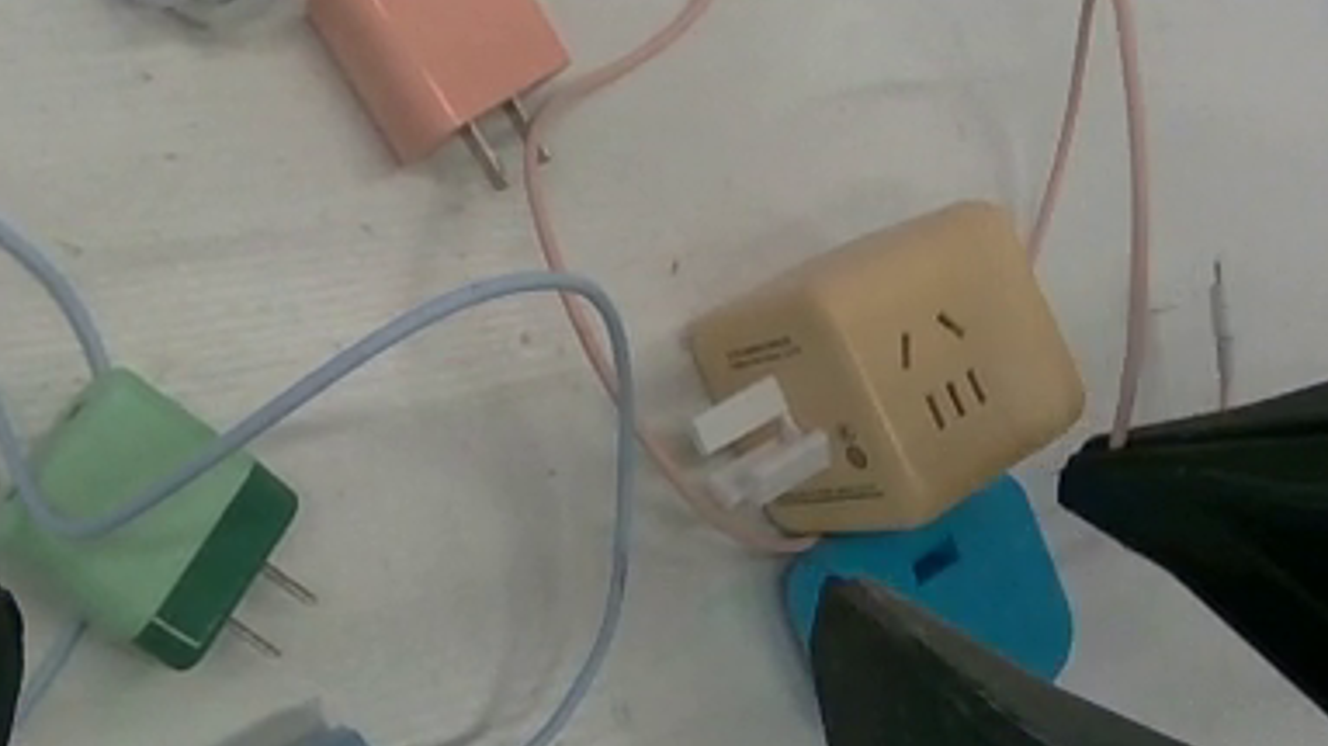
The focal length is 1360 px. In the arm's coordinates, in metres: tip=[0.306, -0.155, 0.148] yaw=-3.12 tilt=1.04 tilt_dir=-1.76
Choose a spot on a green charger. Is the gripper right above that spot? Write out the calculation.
Green charger: at (168, 581)
Spot straight below the gripper: (231, 598)
Error right in the image ≈ -0.012 m
Error up in the image ≈ 0.002 m
Image right, in the arm's axes = (cos(yaw), sin(yaw)) = (cos(-3.12), sin(-3.12)) = (-1.000, -0.022)
Image up, in the arm's axes = (-sin(yaw), cos(yaw)) = (0.022, -1.000)
Move = error right × image right + error up × image up = -0.012 × (-1.000, -0.022) + 0.002 × (0.022, -1.000) = (0.012, -0.002) m
Goal = tip + move = (0.306, -0.155) + (0.012, -0.002) = (0.318, -0.157) m
Distance to move = √(0.012² + (-0.002)²) = 0.012 m
Lined up (within 0.02 m)? 0.012 < 0.02, so yes
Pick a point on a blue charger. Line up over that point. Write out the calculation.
Blue charger: at (976, 563)
Spot straight below the gripper: (231, 598)
Error right in the image ≈ 0.174 m
Error up in the image ≈ 0.008 m
Image right, in the arm's axes = (cos(yaw), sin(yaw)) = (cos(-3.12), sin(-3.12)) = (-1.000, -0.022)
Image up, in the arm's axes = (-sin(yaw), cos(yaw)) = (0.022, -1.000)
Move = error right × image right + error up × image up = 0.174 × (-1.000, -0.022) + 0.008 × (0.022, -1.000) = (-0.174, -0.012) m
Goal = tip + move = (0.306, -0.155) + (-0.174, -0.012) = (0.132, -0.167) m
Distance to move = √((-0.174)² + (-0.012)²) = 0.174 m
Lined up before the move (within 0.02 m)? 0.174 ≥ 0.02, so no
